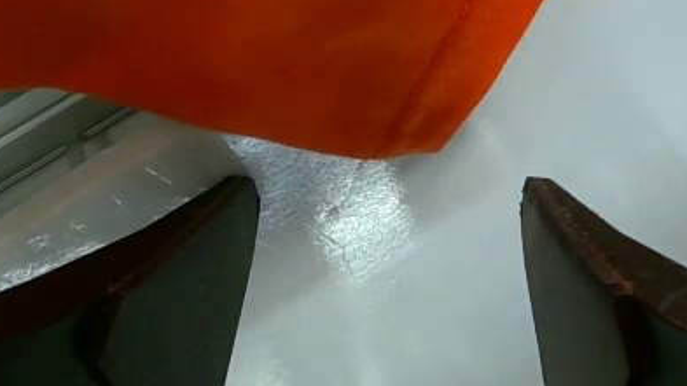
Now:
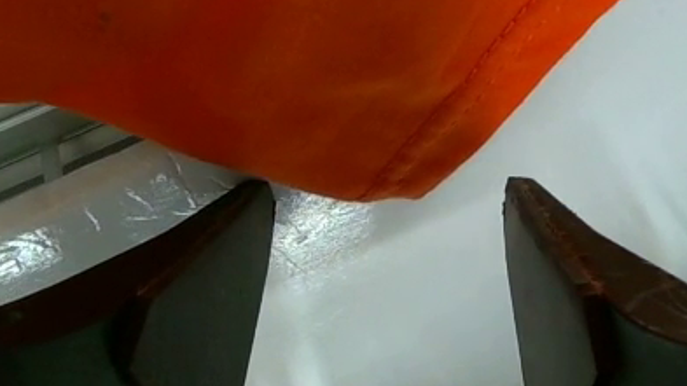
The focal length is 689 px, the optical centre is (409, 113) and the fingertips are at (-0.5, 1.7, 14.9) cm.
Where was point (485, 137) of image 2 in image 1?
[492, 76]
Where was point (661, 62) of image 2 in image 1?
out of view
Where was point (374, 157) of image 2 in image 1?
[382, 109]
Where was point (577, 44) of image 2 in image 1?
out of view
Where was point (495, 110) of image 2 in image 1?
[496, 47]
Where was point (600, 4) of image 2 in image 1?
out of view
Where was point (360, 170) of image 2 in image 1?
[371, 124]
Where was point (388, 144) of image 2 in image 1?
[394, 93]
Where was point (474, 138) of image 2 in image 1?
[481, 79]
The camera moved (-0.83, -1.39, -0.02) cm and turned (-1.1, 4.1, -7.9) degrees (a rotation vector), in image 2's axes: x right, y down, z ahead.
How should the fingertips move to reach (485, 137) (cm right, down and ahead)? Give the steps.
Match in image 1: (492, 76)
Lens distortion: small
Without the rotation = (492, 76) rotated by (1.1, -4.1, 7.9) degrees = (448, 71)
Disparity in y = 71 - 137 = -66 px
Pixels from centre = 71 - 113 = -42 px
Depth = (focal length * move down - pixels from centre * move ahead) / disparity = (689 * (-1.39) - (-42) * (-0.02)) / (-66) = (-957.71 - 0.84) / (-66) = -958.55 / (-66) = 14.5 cm
Right of the camera = (x - centre x) * depth / focal length = (485 - 409) * 14.5 / 689 = 1.6 cm
Down from the camera = (y - centre y) * depth / focal length = (137 - 113) * 14.5 / 689 = 0.5 cm
From the fingertips = (right, down, depth) - fingertips = (1.6, 0.5, 14.5) - (-0.5, 1.7, 14.9) = (2.1, -1.2, -0.4) cm
Between the fingers? maybe
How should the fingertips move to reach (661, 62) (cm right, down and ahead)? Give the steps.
Match in image 1: out of view, so can't triangulate
Depth ≈ 17.8 cm
Right of the camera = (x - centre x) * depth / focal length = (661 - 409) * 17.8 / 689 = 6.5 cm
Down from the camera = (y - centre y) * depth / focal length = (62 - 113) * 17.8 / 689 = -1.3 cm
From the fingertips = (right, down, depth) - fingertips = (6.5, -1.3, 17.8) - (-0.5, 1.7, 14.9) = (7.0, -3.0, 2.9) cm
Between the fingers? no
